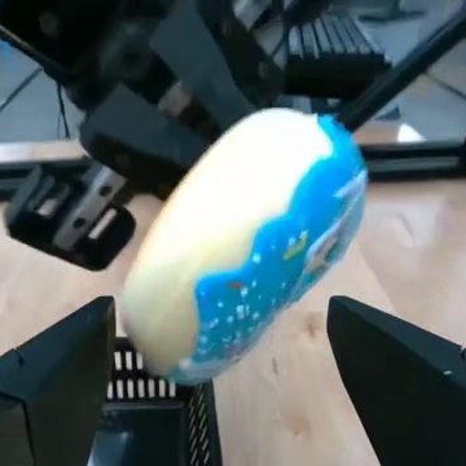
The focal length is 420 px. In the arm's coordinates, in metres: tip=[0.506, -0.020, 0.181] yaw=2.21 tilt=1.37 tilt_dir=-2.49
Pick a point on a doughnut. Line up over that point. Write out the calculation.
Doughnut: pixel (250, 246)
Going straight down, the gripper lands at: (220, 310)
Gap right in the picture ≈ 0.004 m
Gap up in the picture ≈ -0.018 m (measured parallel to the ground, though from here the point appears above the landing spot)
Picture right, in the arm's axes = (cos(yaw), sin(yaw)) = (cos(2.21), sin(2.21)) = (-0.597, 0.803)
Picture up, in the arm's axes = (-sin(yaw), cos(yaw)) = (-0.803, -0.597)
Move = gap right × picture right + gap up × picture up = 0.004 × (-0.597, 0.803) + (-0.018) × (-0.803, -0.597) = (0.012, 0.014) m
New position = tip + move = (0.506, -0.020) + (0.012, 0.014) = (0.518, -0.006) m
Distance to move = √(0.012² + 0.014²) = 0.018 m
Lined up before the move (within 0.02 m)? 0.018 < 0.02, so yes
